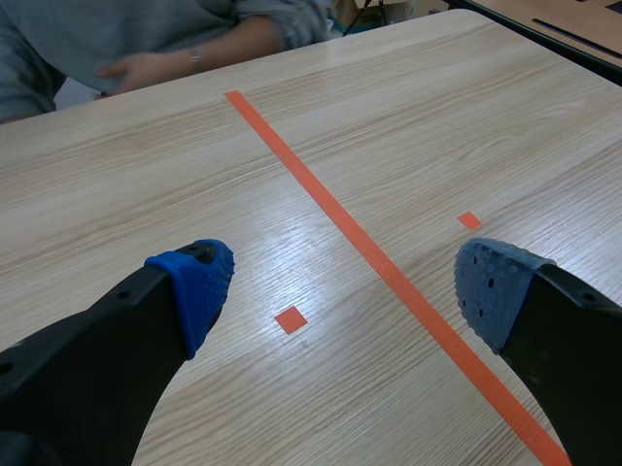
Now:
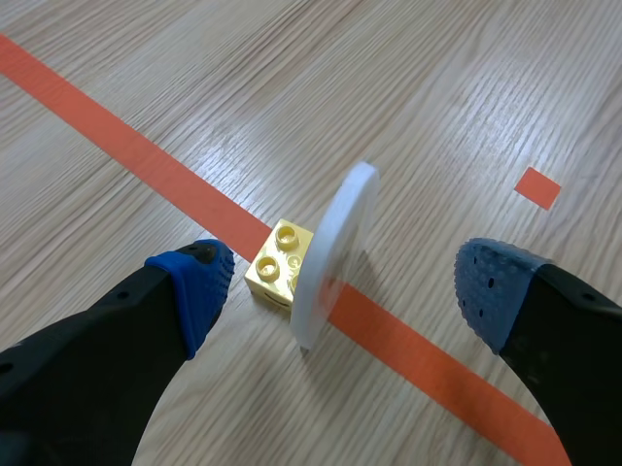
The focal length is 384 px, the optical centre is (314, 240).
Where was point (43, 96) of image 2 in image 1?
[247, 112]
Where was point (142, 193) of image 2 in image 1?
[279, 160]
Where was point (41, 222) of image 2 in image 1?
[232, 159]
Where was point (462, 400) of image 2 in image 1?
[392, 275]
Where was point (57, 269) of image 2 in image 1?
[234, 177]
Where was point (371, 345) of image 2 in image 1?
[359, 244]
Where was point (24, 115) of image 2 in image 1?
[237, 117]
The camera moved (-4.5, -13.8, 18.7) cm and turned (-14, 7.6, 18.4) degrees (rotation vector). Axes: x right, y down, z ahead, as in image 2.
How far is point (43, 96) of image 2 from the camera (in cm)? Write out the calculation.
Match in image 1: (247, 112)
Lens distortion: small
Corrected for the turn = (247, 112) rotated by (14, -7.6, -18.4) degrees = (122, 32)
Disparity in x = 122 - 43 = 79 px
Pixels from centre = 122 - 314 = -192 px
Depth = (focal length * move right - pixels from centre * move ahead) / disparity = (384 * (-4.5) - (-192) * 18.7) / 79 = (-1728 - (-3590.4)) / 79 = 1862.4 / 79 = 23.6 cm
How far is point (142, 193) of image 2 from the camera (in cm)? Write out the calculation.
Match in image 1: (279, 160)
Lens distortion: small
Corrected for the turn = (279, 160) rotated by (14, -7.6, -18.4) degrees = (180, 79)
Disparity in y = 79 - 193 = -114 px
Pixels from centre = 79 - 240 = -161 px
Depth = (focal length * move down - pixels from centre * move ahead) / disparity = (384 * (-13.8) - (-161) * 18.7) / (-114) = (-5299.2 - (-3010.7)) / (-114) = -2288.5 / (-114) = 20.1 cm
